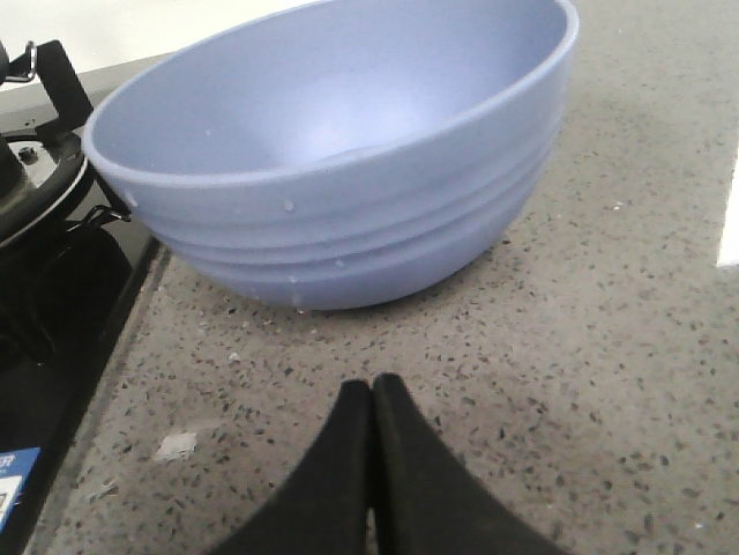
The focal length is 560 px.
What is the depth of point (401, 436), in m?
0.088
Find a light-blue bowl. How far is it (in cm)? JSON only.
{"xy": [321, 164], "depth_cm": 11.9}
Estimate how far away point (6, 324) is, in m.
0.221
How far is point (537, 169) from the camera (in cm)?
15.7
